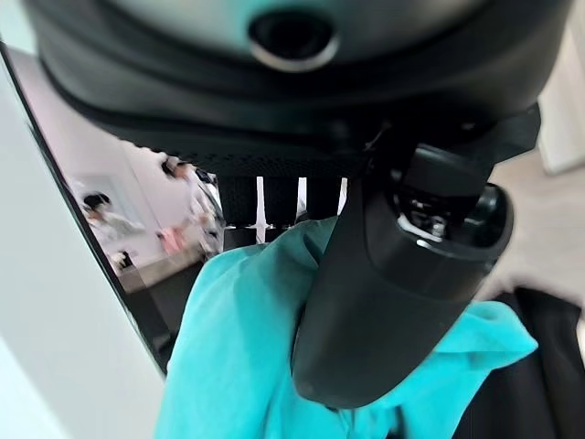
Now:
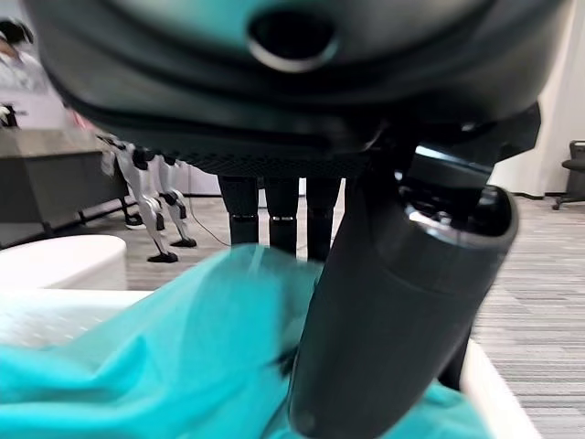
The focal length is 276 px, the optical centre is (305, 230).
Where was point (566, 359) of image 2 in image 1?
out of view
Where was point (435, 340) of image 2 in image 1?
on the gripper
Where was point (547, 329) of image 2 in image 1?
out of view
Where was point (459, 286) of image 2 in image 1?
on the gripper
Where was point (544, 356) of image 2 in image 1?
out of view
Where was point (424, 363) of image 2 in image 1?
on the gripper
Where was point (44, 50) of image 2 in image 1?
on the gripper
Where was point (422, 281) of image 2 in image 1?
on the gripper
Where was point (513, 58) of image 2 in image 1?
on the gripper
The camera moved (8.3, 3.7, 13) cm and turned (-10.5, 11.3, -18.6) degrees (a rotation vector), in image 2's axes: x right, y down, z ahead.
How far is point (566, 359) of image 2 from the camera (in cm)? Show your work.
Match in image 1: out of view, so can't triangulate
Estimated depth ≈ 87.3 cm
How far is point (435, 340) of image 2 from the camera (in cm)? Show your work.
Match in image 1: it moves with the camera, so can't triangulate
Estimated depth ≈ 6.4 cm
